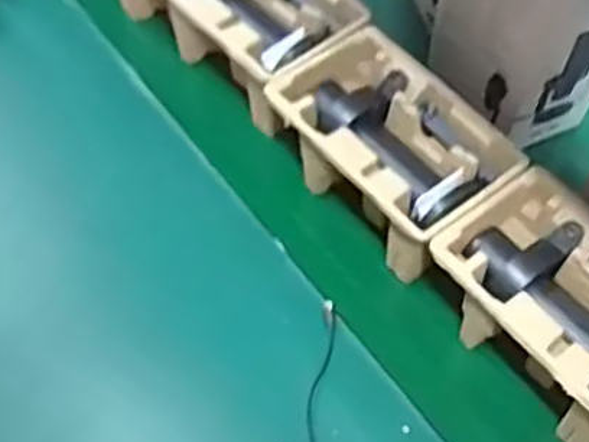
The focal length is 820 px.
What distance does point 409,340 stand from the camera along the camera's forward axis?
81.0 centimetres

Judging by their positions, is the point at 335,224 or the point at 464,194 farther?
the point at 335,224

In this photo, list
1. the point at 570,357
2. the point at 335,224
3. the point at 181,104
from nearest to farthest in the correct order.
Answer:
1. the point at 570,357
2. the point at 335,224
3. the point at 181,104

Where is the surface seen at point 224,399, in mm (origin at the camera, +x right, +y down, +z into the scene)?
(-64, 163, 743)

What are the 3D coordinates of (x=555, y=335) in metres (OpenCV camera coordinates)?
(0.215, 0.095, 0.666)

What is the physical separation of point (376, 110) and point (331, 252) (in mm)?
155

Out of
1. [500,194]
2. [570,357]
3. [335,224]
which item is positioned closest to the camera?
[570,357]

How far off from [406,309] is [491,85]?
0.818 feet

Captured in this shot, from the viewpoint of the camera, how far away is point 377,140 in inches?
31.70

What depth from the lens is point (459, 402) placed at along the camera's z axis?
781 mm

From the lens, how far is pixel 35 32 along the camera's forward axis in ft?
3.190

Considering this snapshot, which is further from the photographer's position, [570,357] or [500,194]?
[500,194]

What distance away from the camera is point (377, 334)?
2.700 ft

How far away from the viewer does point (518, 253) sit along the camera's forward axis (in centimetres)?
71.2

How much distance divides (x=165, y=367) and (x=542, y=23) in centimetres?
47.7

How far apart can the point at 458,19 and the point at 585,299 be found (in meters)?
0.327

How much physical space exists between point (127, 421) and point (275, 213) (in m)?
0.296

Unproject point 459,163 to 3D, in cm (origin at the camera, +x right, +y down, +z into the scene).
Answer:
(15.5, -5.3, 77.2)

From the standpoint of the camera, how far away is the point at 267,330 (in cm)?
77.4

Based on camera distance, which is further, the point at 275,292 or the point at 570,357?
the point at 275,292

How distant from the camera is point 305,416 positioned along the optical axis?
0.724 meters

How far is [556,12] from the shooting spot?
2.511 ft

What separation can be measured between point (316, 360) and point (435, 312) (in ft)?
0.448
